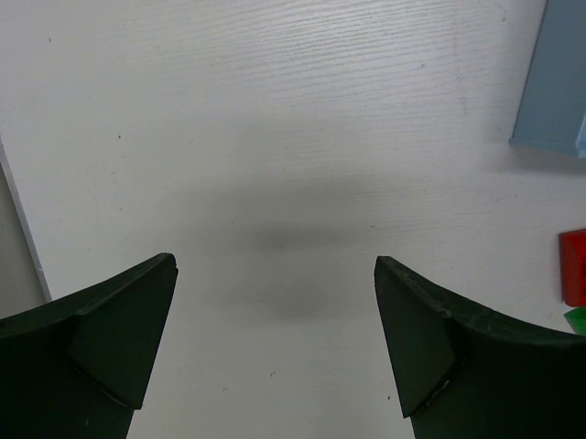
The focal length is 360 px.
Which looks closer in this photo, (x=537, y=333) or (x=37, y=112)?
(x=537, y=333)

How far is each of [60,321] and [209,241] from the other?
231 mm

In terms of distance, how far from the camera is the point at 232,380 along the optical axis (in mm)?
352

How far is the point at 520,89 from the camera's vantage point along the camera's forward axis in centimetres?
25.4

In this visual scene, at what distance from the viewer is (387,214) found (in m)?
0.29

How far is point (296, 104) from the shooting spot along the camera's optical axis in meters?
0.27

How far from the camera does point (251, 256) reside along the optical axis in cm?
31.0

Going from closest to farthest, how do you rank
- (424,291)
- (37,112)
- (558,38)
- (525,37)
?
(424,291)
(558,38)
(525,37)
(37,112)

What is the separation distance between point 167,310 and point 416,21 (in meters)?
0.25

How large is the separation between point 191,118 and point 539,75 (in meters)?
0.25

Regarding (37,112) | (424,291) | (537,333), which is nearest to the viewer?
(537,333)

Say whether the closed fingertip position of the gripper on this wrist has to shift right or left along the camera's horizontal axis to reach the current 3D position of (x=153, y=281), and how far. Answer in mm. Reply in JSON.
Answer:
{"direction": "left", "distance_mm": 42}

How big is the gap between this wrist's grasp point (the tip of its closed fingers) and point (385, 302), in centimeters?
4.7

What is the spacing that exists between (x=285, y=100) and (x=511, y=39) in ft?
0.53

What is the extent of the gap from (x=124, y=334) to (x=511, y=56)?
292 mm

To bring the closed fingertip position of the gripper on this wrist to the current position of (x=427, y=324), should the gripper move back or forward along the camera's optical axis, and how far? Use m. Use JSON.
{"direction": "back", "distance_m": 0.057}

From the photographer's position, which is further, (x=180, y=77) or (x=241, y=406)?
(x=241, y=406)

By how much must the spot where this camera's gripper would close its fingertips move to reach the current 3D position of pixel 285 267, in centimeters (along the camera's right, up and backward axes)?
(0.5, -2.2, -16.1)

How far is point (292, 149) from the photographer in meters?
0.28

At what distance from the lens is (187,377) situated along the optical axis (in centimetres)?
35.5

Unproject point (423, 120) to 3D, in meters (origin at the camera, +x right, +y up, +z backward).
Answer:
(0.102, 0.076, -0.266)

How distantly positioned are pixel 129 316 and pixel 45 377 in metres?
0.04

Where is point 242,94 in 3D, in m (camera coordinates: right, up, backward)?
(-0.033, 0.097, -0.271)

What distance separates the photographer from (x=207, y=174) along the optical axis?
0.957ft

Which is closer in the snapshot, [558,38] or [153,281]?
[153,281]

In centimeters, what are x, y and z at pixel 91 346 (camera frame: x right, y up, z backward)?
(-4.8, -3.1, -8.9)

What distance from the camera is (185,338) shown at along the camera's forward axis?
1.121ft
